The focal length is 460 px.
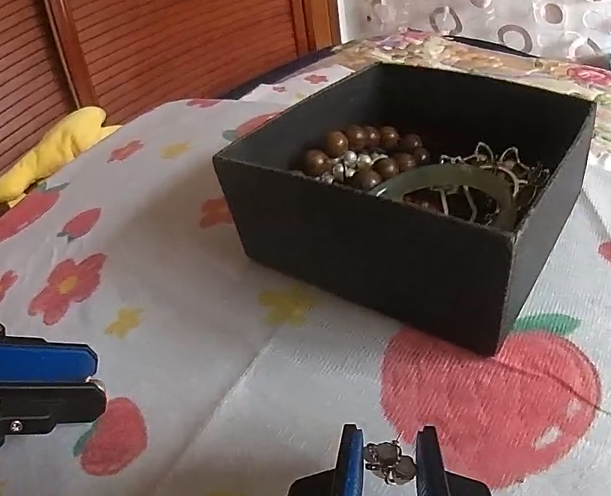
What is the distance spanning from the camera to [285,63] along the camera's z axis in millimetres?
1290

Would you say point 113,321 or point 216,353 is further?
point 113,321

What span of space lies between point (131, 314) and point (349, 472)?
6.14 inches

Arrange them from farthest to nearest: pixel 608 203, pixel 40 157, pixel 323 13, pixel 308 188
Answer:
pixel 323 13 → pixel 40 157 → pixel 608 203 → pixel 308 188

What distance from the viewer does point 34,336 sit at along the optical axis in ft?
0.72

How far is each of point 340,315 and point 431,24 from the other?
2.13 meters

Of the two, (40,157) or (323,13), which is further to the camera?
(323,13)

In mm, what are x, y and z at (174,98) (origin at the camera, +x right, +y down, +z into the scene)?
(-316, -357, 1033)

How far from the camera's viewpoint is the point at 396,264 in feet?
0.51

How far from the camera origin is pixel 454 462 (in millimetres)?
127

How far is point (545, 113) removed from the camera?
19.7 centimetres

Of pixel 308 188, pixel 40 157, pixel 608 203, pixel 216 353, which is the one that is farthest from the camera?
pixel 40 157

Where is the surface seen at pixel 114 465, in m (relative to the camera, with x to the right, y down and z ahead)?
(-0.076, 0.077, 0.151)

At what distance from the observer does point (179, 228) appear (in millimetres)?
262

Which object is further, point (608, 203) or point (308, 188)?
point (608, 203)

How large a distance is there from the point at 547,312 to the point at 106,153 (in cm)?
37.9

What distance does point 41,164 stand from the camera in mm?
590

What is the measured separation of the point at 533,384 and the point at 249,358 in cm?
10.8

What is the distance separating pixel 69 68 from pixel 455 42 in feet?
3.48

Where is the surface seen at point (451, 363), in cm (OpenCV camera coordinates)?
(5.2, 4.1, 15.6)

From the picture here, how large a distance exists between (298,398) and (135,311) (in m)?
0.10

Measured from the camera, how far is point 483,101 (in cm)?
21.9

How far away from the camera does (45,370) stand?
0.562 feet
